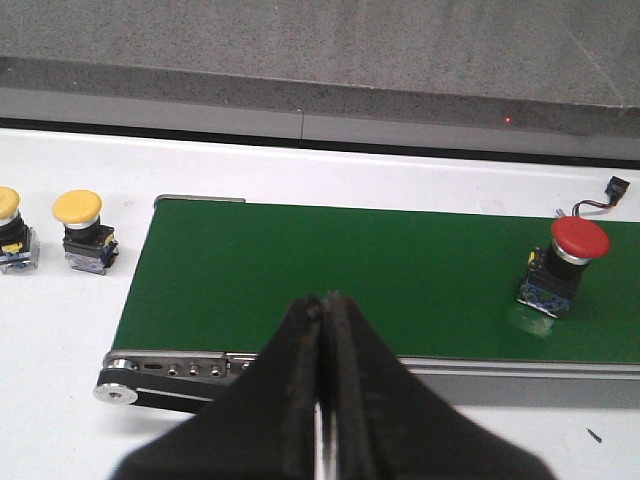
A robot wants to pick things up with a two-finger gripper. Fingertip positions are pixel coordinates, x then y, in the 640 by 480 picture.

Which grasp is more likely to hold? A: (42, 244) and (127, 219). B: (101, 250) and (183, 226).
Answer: A

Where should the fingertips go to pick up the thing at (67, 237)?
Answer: [[48, 240], [121, 219]]

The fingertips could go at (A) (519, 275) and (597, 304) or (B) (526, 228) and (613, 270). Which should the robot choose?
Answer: B

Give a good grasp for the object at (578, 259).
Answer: [[523, 241], [601, 287]]

